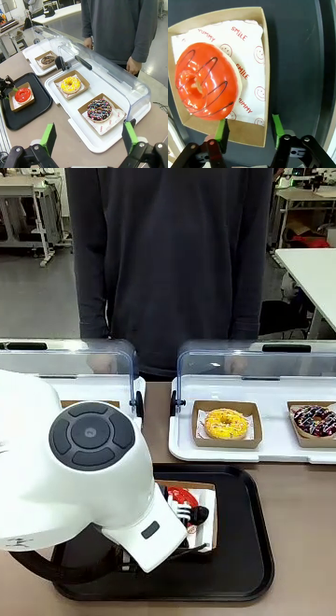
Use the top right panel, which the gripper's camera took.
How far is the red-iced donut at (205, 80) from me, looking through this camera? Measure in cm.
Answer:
About 11.6 centimeters.
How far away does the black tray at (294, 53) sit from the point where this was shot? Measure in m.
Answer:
The depth is 0.125 meters.
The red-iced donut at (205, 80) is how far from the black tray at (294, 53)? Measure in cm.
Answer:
Estimated: 9.4 centimeters.
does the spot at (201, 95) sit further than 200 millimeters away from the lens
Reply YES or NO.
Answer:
NO.
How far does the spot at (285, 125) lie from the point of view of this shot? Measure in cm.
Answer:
About 15.6 centimeters from the camera.
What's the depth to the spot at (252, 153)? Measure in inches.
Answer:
Maybe 7.5 inches.
